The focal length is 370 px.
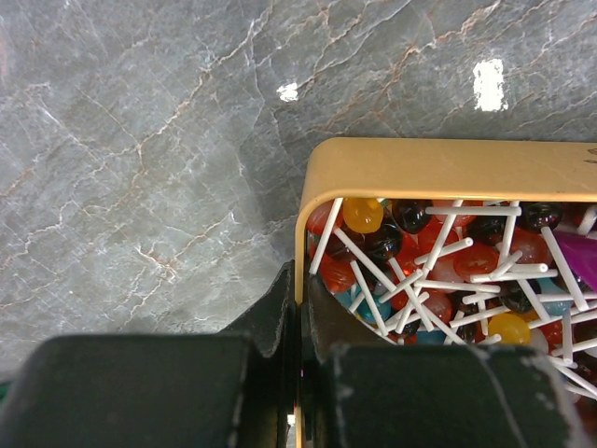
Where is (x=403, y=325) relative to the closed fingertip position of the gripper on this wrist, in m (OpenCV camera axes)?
(0.043, 0.023, 0.003)

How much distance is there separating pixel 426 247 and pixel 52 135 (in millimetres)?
154

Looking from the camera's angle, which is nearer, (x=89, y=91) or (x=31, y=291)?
(x=89, y=91)

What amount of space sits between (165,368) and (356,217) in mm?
109

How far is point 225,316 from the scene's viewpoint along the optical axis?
0.585 feet

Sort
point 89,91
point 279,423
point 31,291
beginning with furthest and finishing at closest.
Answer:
point 31,291
point 89,91
point 279,423

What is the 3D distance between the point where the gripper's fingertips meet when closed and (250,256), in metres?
0.025

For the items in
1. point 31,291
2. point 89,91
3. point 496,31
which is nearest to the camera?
point 496,31

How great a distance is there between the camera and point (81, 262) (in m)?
0.172

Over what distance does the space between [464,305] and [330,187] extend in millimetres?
91

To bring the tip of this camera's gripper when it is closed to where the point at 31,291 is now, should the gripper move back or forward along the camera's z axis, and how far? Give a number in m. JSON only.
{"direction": "forward", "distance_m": 0.035}

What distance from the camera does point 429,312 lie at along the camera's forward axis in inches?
5.96

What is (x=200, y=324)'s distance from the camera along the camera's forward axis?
0.598 ft

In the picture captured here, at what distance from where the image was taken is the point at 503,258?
0.449ft

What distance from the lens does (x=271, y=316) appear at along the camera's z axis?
90 mm

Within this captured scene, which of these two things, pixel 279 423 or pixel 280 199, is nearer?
pixel 279 423

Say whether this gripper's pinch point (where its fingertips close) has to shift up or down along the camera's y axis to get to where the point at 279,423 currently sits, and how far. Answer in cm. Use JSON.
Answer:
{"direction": "down", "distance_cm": 1.7}

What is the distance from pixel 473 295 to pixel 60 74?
0.591ft

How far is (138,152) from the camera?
0.144 m

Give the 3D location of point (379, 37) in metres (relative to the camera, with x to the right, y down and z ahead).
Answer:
(0.024, -0.061, 0.117)

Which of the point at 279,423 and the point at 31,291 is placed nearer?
the point at 279,423

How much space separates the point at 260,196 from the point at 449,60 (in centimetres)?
8.2

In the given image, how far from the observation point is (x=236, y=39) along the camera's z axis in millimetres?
122

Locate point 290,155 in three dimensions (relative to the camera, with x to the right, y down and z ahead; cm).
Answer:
(-0.5, -2.6, 13.8)

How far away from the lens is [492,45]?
0.115 m

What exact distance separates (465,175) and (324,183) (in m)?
0.041

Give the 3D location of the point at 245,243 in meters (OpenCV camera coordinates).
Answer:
(-0.025, 0.008, 0.158)
